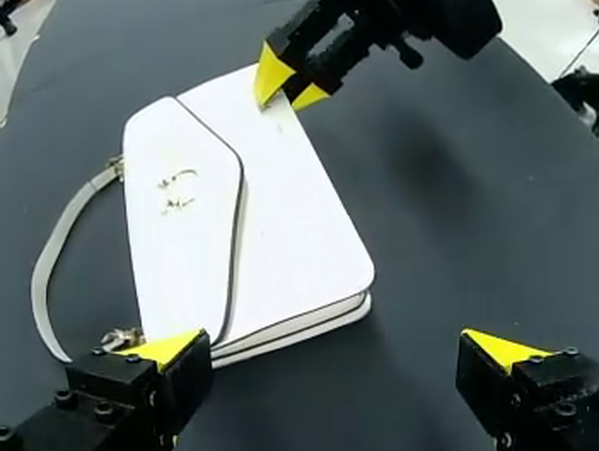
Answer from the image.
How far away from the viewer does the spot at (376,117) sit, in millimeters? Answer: ~317mm
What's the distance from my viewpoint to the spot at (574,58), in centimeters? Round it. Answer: ~158cm
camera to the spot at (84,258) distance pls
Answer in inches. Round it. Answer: ~10in
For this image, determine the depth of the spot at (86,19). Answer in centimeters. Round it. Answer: ~50cm
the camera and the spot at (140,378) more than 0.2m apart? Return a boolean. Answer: False
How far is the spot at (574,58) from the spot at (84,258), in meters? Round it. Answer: ~2.51m
